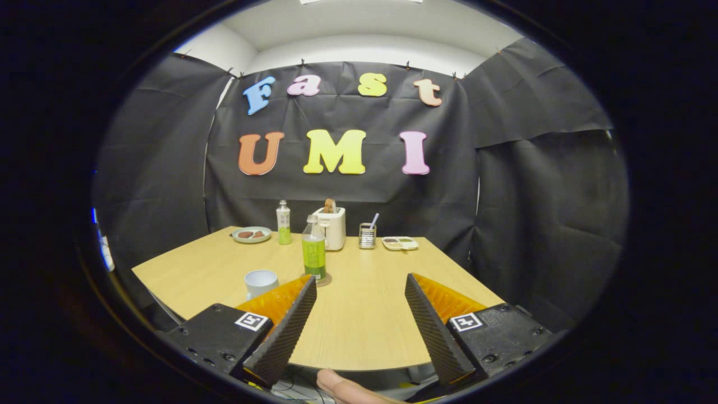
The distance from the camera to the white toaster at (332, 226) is 72 cm.
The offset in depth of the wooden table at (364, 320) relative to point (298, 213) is -69 cm.
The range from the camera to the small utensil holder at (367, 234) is 80 cm.
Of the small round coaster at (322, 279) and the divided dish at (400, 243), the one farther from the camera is the divided dish.
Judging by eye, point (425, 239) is 91 cm from the camera.
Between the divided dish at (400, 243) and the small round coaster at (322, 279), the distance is 43 cm.
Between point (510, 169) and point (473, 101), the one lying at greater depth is point (473, 101).
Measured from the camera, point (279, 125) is 97 cm away.
